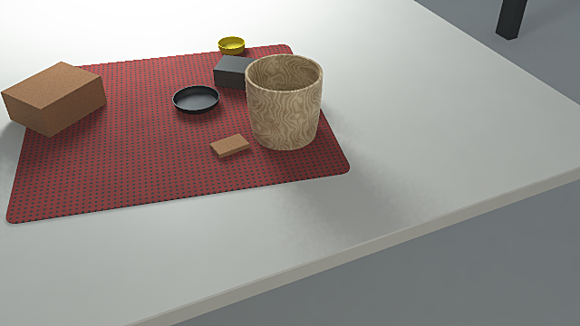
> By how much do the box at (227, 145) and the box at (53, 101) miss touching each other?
234 mm
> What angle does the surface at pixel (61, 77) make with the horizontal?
0°
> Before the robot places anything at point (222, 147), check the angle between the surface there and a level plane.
0°
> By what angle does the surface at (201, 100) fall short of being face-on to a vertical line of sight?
0°
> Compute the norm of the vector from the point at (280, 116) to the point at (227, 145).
104 mm
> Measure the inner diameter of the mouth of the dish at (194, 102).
79 mm
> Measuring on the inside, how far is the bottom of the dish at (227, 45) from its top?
13 mm
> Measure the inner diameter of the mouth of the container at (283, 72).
110 mm
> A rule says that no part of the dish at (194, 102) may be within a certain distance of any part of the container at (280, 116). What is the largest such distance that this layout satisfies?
81 mm
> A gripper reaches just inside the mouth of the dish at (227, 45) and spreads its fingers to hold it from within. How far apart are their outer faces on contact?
53 mm
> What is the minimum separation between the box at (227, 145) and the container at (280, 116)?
16 mm
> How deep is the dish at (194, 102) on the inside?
12 mm
